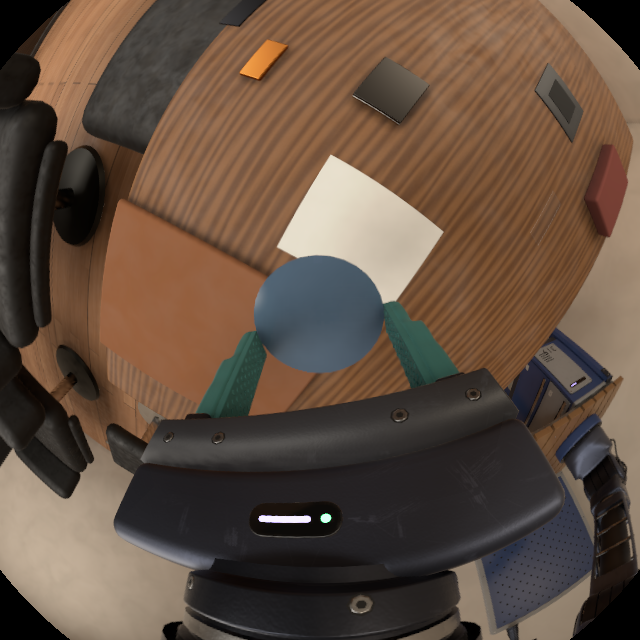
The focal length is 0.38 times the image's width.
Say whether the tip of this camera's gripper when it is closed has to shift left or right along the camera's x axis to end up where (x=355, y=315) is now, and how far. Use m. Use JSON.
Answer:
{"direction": "right", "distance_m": 0.020}

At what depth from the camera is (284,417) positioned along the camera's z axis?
0.064 metres

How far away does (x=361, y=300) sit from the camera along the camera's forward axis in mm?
141

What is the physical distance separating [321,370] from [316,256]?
0.253 feet

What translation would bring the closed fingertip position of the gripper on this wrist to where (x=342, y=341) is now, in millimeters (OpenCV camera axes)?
(13, 7, 1)

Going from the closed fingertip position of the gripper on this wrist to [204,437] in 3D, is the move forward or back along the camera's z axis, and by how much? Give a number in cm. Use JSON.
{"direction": "back", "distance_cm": 9.1}

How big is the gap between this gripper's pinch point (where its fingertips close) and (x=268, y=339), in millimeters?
34

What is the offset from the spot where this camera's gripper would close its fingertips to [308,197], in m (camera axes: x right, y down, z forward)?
(-0.011, -0.116, 0.046)

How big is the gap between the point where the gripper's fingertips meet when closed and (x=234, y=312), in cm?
12.4

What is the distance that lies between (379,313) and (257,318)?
7.4cm

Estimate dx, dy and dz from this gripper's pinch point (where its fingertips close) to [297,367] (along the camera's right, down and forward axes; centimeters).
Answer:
(-1.6, 2.6, 1.1)

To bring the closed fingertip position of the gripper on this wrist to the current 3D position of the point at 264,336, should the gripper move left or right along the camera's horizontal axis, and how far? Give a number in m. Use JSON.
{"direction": "left", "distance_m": 0.036}

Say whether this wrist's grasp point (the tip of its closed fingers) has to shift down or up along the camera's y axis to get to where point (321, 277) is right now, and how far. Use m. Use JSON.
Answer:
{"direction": "up", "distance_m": 0.030}

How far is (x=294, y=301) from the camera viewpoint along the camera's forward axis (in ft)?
0.465

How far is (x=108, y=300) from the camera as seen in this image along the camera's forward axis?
0.761 ft

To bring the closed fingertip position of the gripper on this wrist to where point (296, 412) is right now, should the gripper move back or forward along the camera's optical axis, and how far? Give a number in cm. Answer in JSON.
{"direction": "back", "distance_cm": 8.8}

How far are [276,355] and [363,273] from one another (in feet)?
0.252

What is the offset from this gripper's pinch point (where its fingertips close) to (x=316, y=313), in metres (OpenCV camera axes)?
(-0.003, -0.010, -0.007)

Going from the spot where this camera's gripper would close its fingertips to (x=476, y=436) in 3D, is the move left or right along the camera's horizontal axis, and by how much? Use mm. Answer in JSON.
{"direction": "right", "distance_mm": 34}

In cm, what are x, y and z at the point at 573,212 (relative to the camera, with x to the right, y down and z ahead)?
(34.5, -14.6, 17.9)
